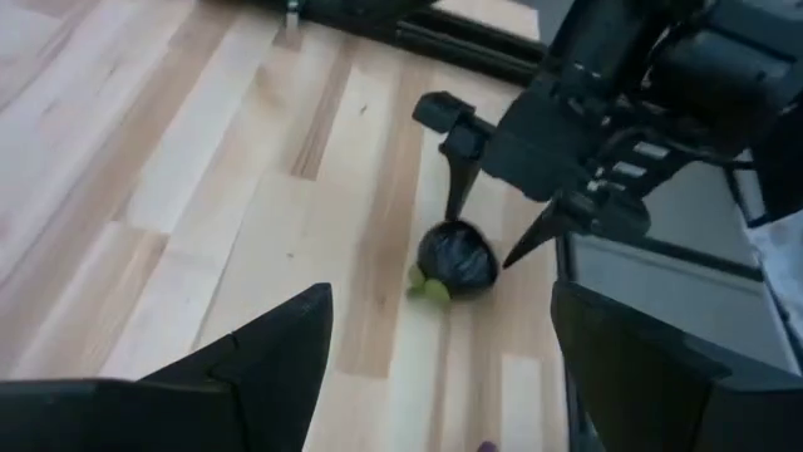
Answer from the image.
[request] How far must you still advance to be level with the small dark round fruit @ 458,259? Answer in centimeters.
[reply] The along-axis distance from the fingertips to the small dark round fruit @ 458,259 works out to 17.4 centimeters.
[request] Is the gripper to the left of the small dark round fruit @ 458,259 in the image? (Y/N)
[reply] Y
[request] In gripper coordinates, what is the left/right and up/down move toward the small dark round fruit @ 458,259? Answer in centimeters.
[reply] To line the gripper up with the small dark round fruit @ 458,259 in its own frame, it should move 2.8 centimeters to the right and 6.5 centimeters down.
